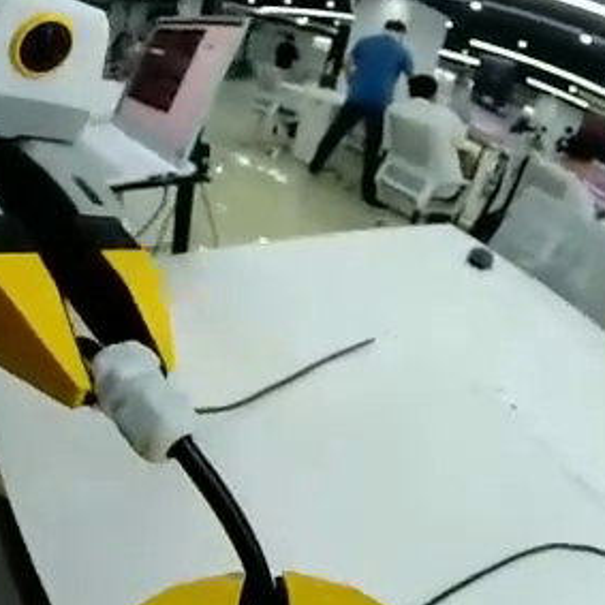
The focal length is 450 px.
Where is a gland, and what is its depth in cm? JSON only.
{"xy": [144, 398], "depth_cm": 11.0}
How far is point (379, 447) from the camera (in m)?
0.467
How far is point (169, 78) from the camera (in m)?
0.634
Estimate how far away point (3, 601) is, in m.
0.278
